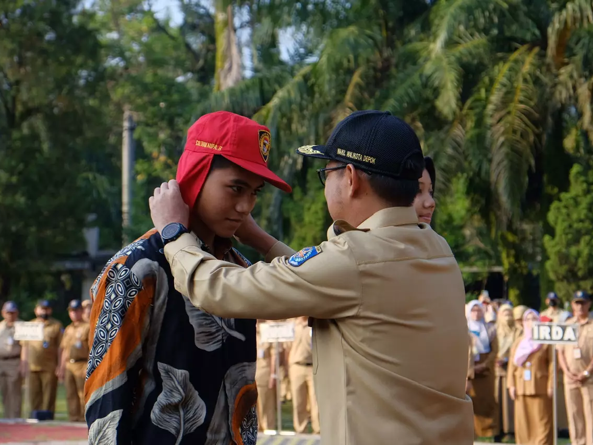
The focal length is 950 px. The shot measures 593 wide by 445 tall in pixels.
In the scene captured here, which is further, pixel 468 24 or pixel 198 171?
pixel 468 24

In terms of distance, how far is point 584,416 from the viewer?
1169cm

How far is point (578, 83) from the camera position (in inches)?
594

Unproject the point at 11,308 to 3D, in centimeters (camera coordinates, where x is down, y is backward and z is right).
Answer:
(140, -1541, -464)

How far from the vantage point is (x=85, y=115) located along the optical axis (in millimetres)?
23884

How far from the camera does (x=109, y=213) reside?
32.2 m

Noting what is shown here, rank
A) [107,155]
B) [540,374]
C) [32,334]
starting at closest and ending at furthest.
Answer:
[540,374], [32,334], [107,155]

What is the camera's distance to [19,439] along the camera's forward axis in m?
9.75

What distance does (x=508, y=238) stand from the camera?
17970 millimetres

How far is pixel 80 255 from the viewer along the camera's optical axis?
33188 millimetres

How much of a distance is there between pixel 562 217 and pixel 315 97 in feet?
16.8

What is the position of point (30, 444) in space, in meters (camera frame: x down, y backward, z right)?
(2.12, -9.07, -2.55)

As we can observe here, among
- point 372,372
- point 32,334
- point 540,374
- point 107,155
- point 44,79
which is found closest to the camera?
point 372,372

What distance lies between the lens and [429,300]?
8.51ft

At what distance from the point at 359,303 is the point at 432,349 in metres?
0.26

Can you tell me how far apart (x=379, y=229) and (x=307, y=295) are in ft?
0.95

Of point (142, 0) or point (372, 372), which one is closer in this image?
point (372, 372)

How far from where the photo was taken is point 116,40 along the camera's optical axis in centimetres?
3180

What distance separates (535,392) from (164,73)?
20.7 meters

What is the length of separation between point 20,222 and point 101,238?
410 inches

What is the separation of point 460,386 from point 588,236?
15304 mm

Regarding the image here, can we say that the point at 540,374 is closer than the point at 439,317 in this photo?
No

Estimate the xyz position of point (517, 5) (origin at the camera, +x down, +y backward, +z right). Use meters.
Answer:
(-3.60, -15.79, 3.68)
